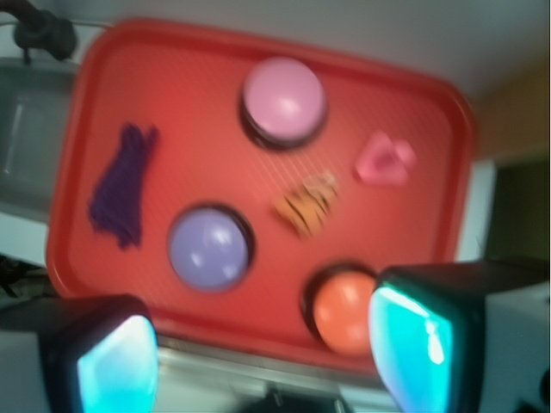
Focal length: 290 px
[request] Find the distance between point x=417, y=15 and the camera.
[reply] ~21.5 centimeters
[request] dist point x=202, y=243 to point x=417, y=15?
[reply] ~26.3 centimeters
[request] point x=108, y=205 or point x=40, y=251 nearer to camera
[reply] Point x=108, y=205
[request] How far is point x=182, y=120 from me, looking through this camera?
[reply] ~28.7 centimeters
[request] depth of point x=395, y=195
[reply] ~28.2 centimeters
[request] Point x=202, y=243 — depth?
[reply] ~25.1 centimeters
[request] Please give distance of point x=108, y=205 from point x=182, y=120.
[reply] ~11.0 centimeters
